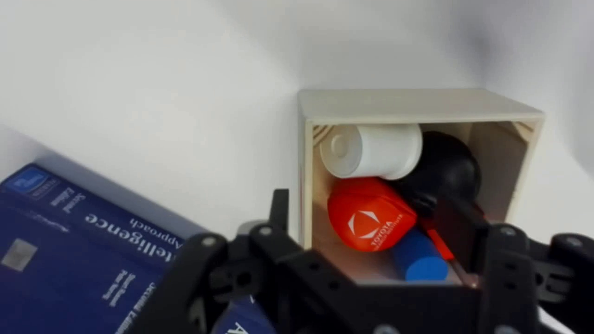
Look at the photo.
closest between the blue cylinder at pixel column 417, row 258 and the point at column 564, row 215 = blue cylinder at pixel column 417, row 258
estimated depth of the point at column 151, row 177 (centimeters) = 24.7
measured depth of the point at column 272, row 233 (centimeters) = 11.8
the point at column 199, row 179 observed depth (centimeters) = 25.0
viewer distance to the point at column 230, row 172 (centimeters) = 25.0
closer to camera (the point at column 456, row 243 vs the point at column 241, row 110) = point at column 456, row 243
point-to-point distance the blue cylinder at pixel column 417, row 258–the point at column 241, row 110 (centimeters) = 15.2
